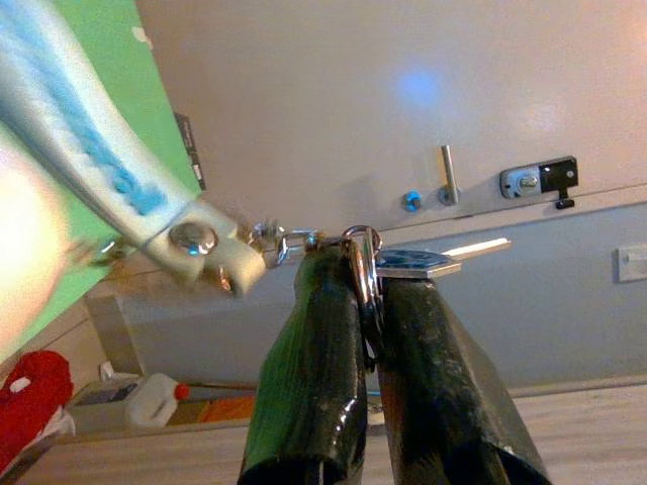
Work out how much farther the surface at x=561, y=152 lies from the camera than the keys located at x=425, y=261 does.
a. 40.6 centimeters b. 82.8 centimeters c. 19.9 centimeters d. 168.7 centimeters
b

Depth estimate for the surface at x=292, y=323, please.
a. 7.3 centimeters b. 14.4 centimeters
a

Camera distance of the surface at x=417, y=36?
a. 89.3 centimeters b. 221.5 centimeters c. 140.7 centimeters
a

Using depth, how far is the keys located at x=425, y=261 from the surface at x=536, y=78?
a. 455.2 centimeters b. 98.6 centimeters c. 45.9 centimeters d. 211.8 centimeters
b

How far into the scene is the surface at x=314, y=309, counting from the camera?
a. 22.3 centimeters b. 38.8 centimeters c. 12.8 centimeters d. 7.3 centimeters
d

